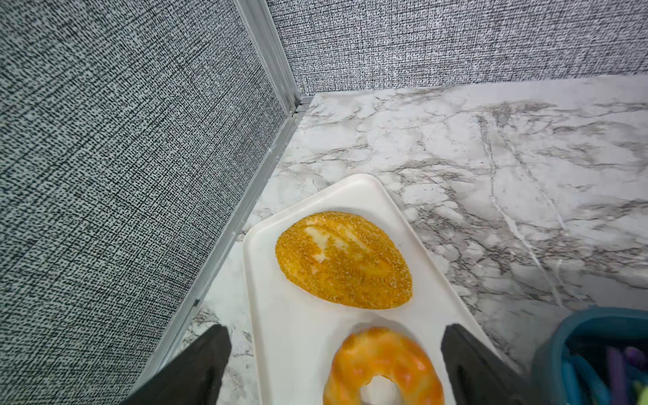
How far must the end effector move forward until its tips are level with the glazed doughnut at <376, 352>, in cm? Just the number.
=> 6.6
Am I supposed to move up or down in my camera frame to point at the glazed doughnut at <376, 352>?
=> down
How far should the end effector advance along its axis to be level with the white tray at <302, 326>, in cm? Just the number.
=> 11.0
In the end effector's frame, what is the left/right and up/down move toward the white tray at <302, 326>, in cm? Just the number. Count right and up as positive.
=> -3.3, -14.3
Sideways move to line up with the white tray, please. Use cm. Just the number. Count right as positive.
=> -3.3
